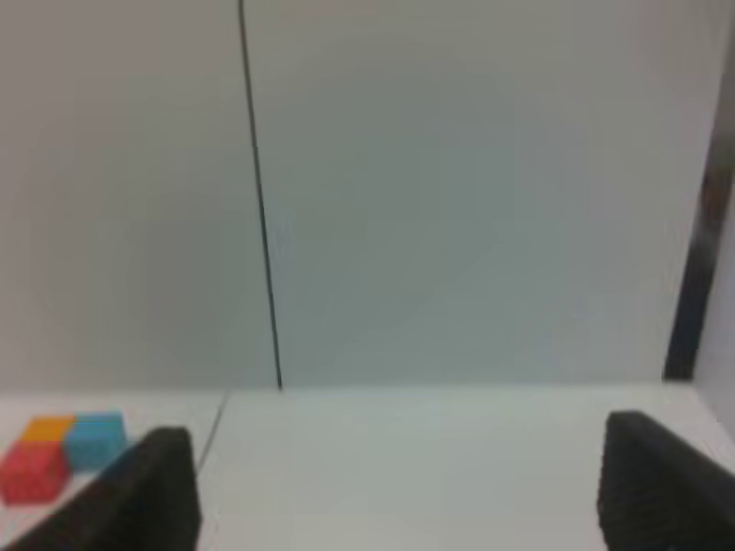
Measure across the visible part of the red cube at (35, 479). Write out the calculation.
Real size ~ 4.9 cm
Edge pixels: (35, 442), (35, 503)
Apparent size = 503 - 442 = 61 px
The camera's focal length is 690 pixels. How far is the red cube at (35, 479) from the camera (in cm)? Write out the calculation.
Distance from the camera = focal length * real size / apparent size = 690 * 4.9 / 61 = 55.4 cm
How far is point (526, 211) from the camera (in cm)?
64.0
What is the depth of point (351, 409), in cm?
71.2
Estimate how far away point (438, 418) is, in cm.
68.7
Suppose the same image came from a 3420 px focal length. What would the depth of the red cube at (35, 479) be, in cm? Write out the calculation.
Distance from the camera = focal length * real size / apparent size = 3420 * 4.9 / 61 = 274.7 cm
